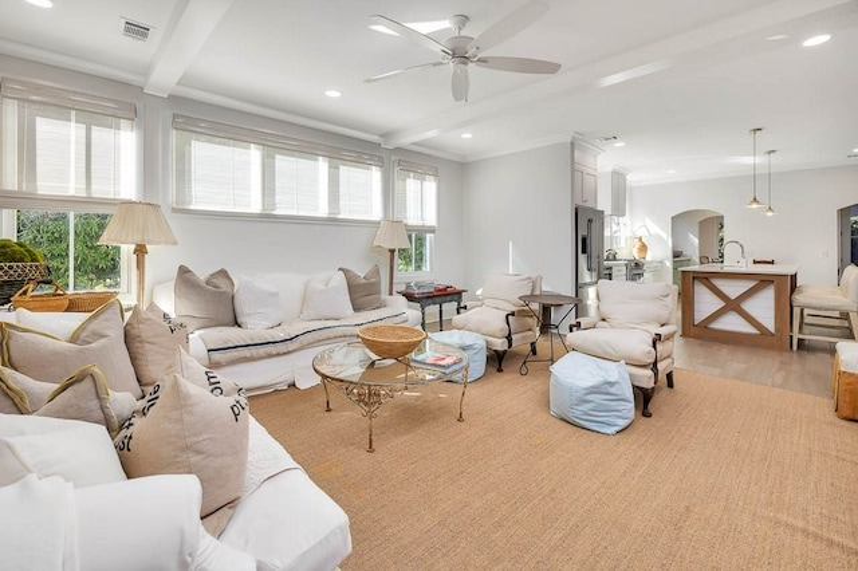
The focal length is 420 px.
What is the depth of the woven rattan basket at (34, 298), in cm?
265.2
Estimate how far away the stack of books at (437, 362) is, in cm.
276.0
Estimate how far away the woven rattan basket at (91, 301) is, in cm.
297.9
